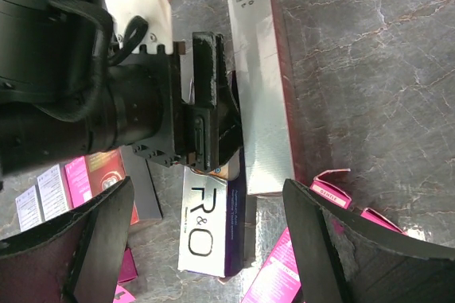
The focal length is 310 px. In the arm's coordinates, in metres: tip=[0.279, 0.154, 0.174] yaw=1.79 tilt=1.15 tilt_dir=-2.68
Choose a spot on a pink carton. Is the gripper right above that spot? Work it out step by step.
Pink carton: at (274, 289)
Where the gripper would land: (271, 197)
Error right in the image ≈ -0.009 m
Error up in the image ≈ -0.072 m
Image right, in the arm's axes = (cos(yaw), sin(yaw)) = (cos(1.79), sin(1.79)) = (-0.217, 0.976)
Image up, in the arm's axes = (-sin(yaw), cos(yaw)) = (-0.976, -0.217)
Move = error right × image right + error up × image up = -0.009 × (-0.217, 0.976) + (-0.072) × (-0.976, -0.217) = (0.072, 0.007) m
Target = tip + move = (0.279, 0.154) + (0.072, 0.007) = (0.351, 0.161) m
Distance to move = √(0.072² + 0.007²) = 0.072 m
Lined up (within 0.02 m)? 0.072 ≥ 0.02, so no
